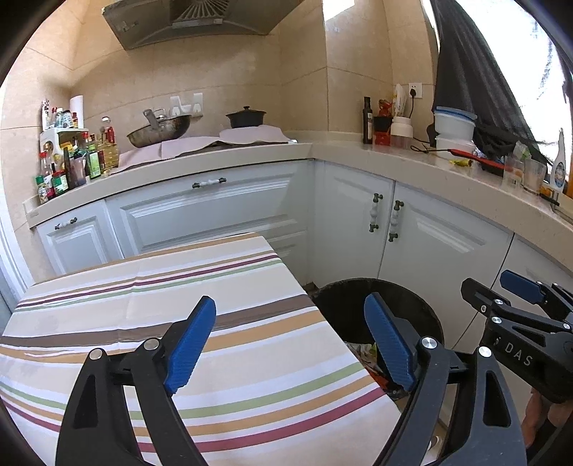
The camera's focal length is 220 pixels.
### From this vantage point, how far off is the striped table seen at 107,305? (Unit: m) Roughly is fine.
about 0.28 meters

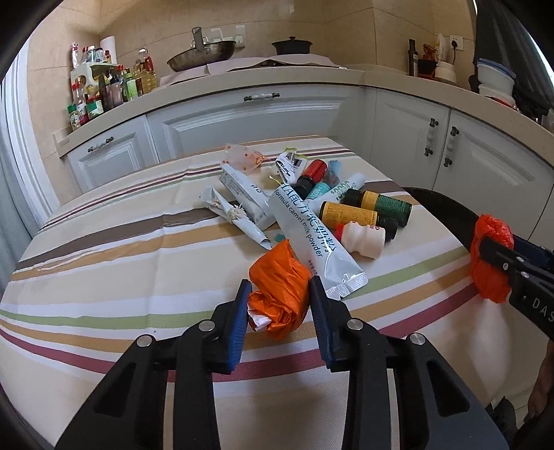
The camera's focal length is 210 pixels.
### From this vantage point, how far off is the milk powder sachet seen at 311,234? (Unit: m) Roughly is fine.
about 0.15 meters

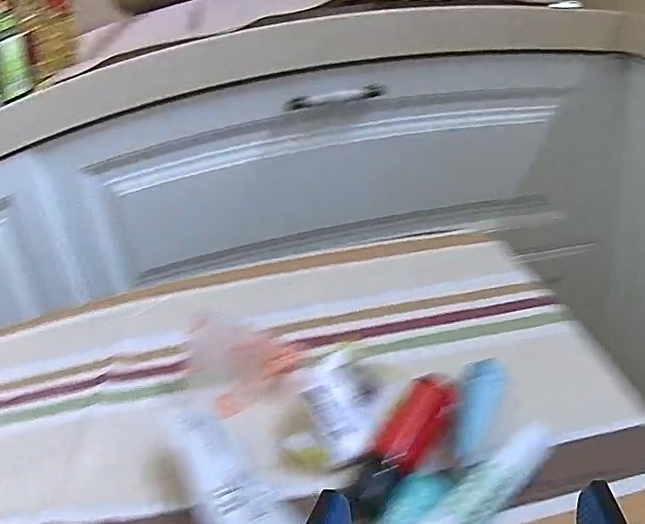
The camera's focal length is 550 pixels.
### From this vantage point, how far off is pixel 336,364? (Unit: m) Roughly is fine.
about 0.25 meters

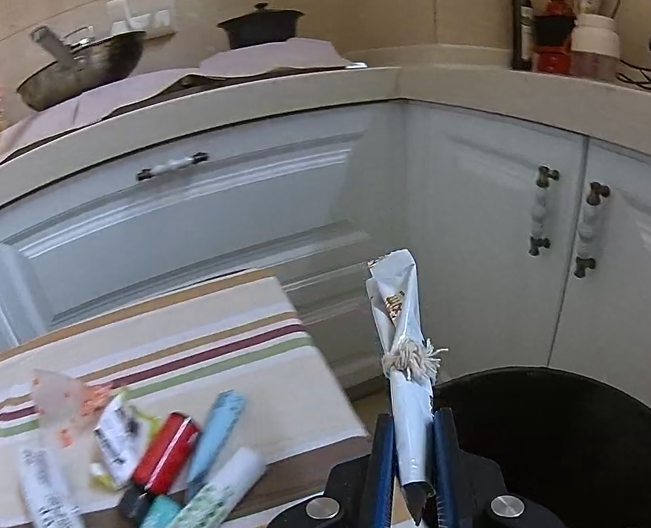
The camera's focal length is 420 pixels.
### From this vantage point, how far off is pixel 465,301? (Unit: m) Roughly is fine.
about 0.71 meters

